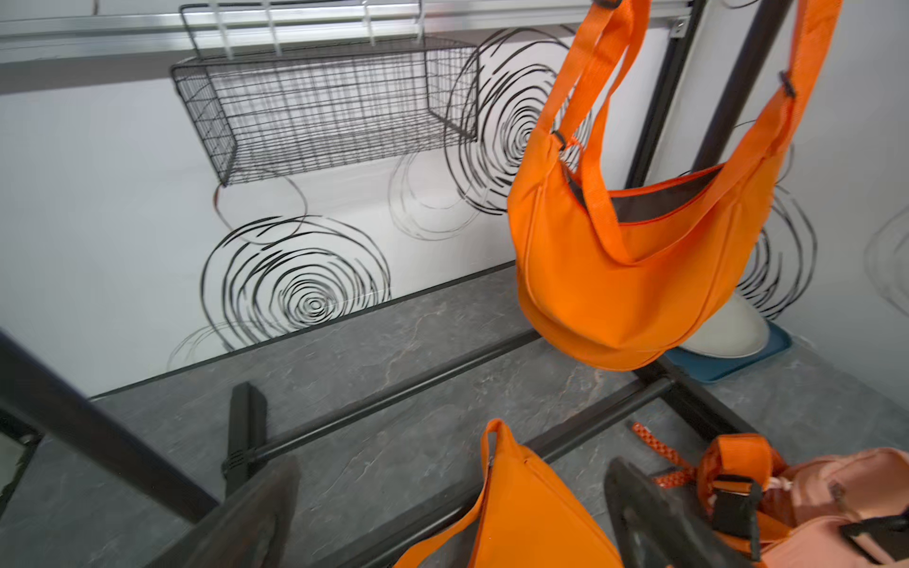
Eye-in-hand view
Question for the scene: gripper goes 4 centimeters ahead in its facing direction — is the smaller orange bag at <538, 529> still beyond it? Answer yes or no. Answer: yes
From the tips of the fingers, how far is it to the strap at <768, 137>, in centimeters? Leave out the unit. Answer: 34.8
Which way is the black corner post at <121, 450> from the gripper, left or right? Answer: left
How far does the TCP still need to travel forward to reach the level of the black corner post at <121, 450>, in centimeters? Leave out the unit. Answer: 8.1
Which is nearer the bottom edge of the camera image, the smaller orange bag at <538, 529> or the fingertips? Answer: the smaller orange bag at <538, 529>
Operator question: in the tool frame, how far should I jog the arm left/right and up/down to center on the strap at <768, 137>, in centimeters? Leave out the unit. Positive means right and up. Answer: 25.9, 7.5
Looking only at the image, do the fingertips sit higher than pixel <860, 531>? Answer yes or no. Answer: yes
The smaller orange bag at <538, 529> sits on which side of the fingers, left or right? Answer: right
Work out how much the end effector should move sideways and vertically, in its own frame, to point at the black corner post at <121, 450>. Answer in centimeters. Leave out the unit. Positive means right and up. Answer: -22.1, -9.8
